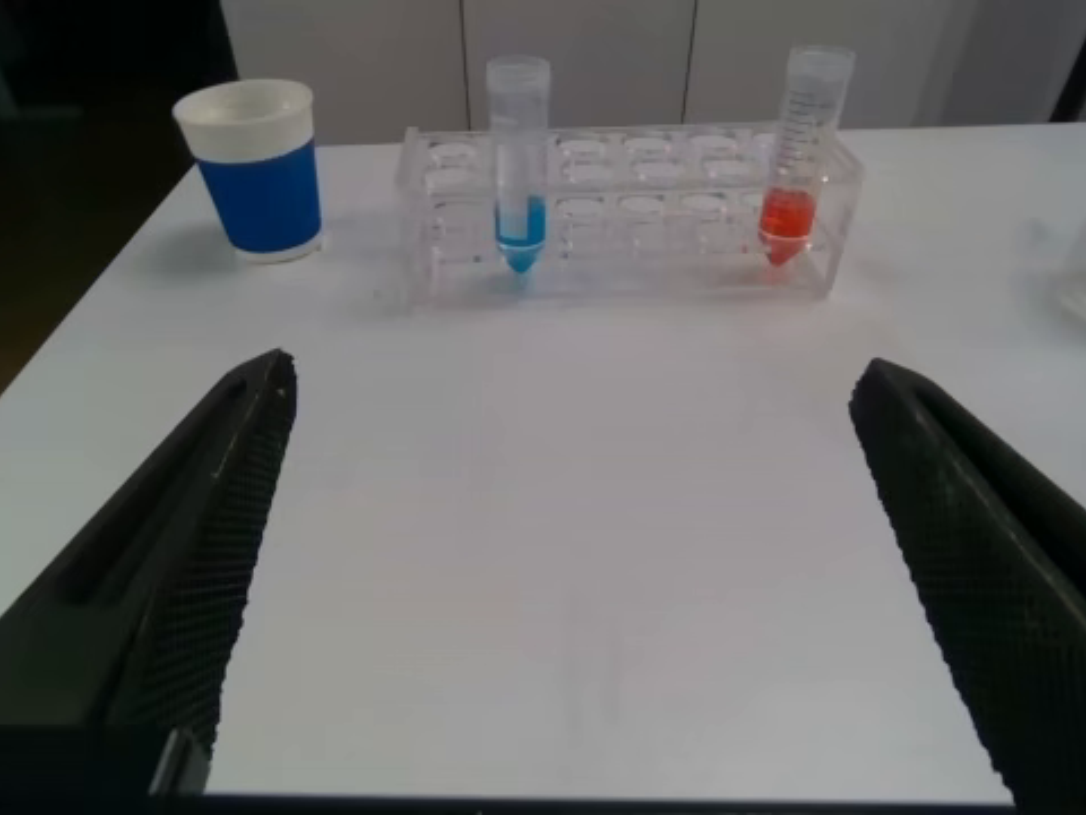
Figure out the length of the blue paper cup. Report lengths in inches.
About 4.3 inches.
Hey, how wide's the blue paper cup (inches)?
About 2.5 inches.
What depth does the camera see the blue paper cup at (inches)?
About 15.9 inches.
